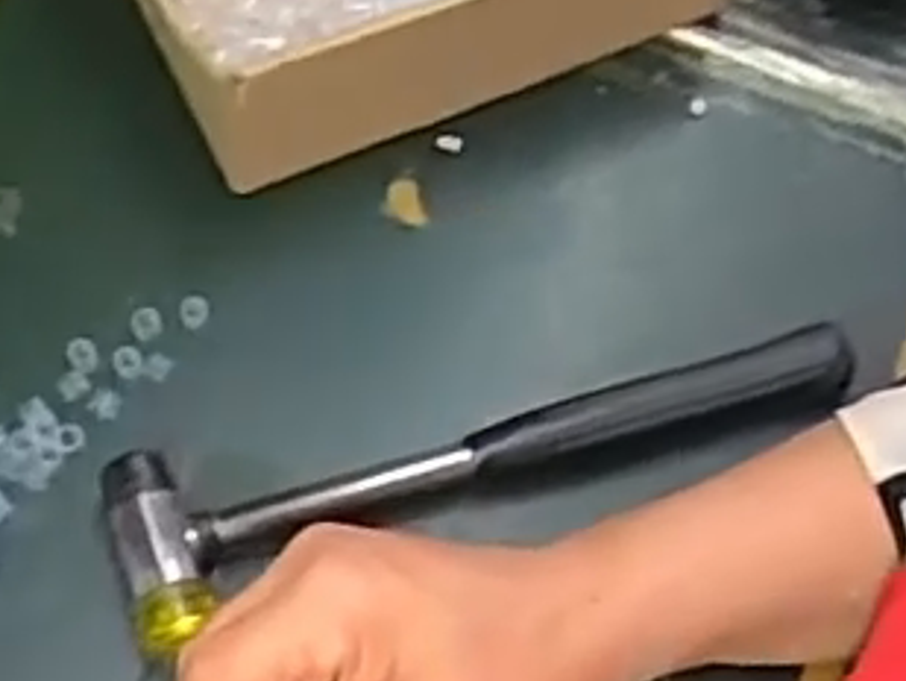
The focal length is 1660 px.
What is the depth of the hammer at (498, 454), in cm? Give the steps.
Opposite edges: (126, 611), (838, 326)
Actual size across the line of sight ≈ 24.4 cm
Size in the image = sqrt((838 - 126)^2 + (611 - 326)^2) = 767 px
Distance from the camera = focal length * actual size / size in the image = 1660 * 24.4 / 767 = 52.8 cm
